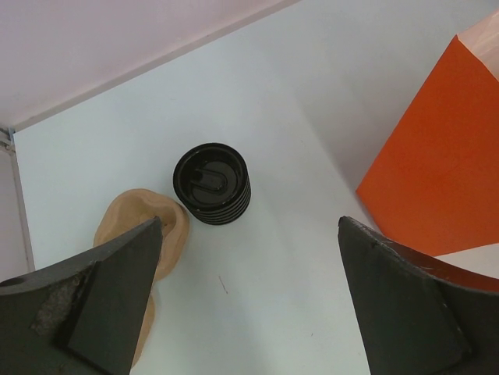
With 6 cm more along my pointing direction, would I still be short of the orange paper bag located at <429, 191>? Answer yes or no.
yes

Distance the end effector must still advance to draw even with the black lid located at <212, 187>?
16.0 cm

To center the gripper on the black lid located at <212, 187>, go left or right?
left

